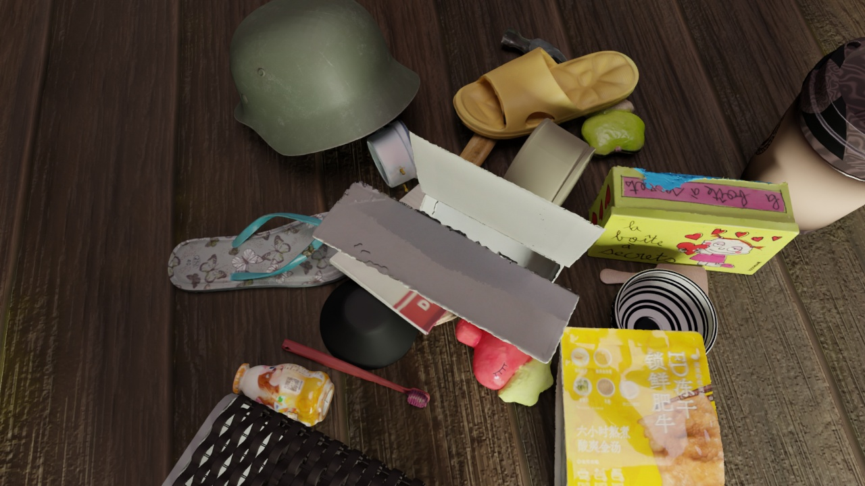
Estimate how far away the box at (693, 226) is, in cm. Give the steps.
Opposite edges: (588, 211), (798, 234)
Real size across the view ≈ 26.7 cm
Size in pixels = sqrt((798 - 588)^2 + (234 - 211)^2) = 211 px
Focal length ≈ 620 px
Depth = focal length * real size / size in pixels = 620 * 26.7 / 211 = 78.5 cm
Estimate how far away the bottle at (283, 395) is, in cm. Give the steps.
Opposite edges: (239, 366), (329, 407)
Real size across the view ≈ 11.3 cm
Size in pixels = sqrt((329 - 239)^2 + (407 - 366)^2) = 99 px
Depth = focal length * real size / size in pixels = 620 * 11.3 / 99 = 70.8 cm
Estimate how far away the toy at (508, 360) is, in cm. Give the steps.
Opposite edges: (455, 334), (553, 383)
Real size across the view ≈ 13.2 cm
Size in pixels = sqrt((553 - 455)^2 + (383 - 334)^2) = 110 px
Depth = focal length * real size / size in pixels = 620 * 13.2 / 110 = 74.4 cm
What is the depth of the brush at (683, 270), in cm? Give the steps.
Opposite edges: (600, 270), (708, 281)
Real size across the view ≈ 14.1 cm
Size in pixels = sqrt((708 - 600)^2 + (281 - 270)^2) = 109 px
Depth = focal length * real size / size in pixels = 620 * 14.1 / 109 = 80.2 cm
